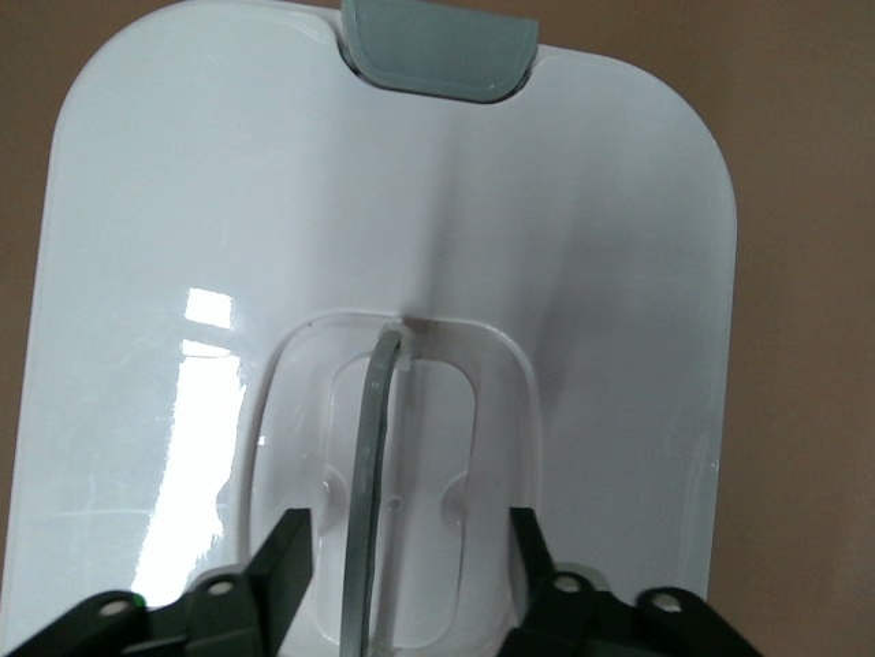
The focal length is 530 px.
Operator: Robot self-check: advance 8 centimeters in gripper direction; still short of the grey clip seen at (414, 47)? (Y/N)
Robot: N.
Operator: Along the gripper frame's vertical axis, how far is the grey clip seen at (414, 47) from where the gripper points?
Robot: Up: 16.5 centimeters.
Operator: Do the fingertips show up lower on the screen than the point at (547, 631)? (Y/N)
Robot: N.
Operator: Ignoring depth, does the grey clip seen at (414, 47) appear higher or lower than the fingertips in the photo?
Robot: Higher.
